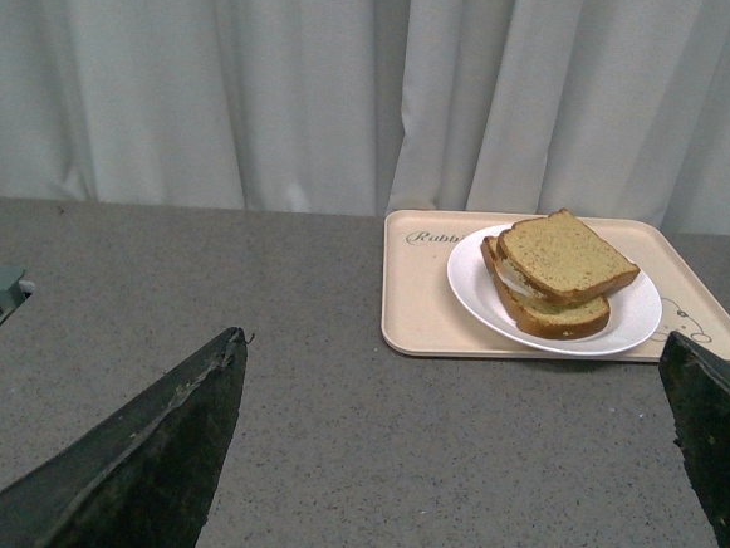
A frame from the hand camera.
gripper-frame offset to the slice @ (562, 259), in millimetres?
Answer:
right by 153mm, down by 193mm and forward by 358mm
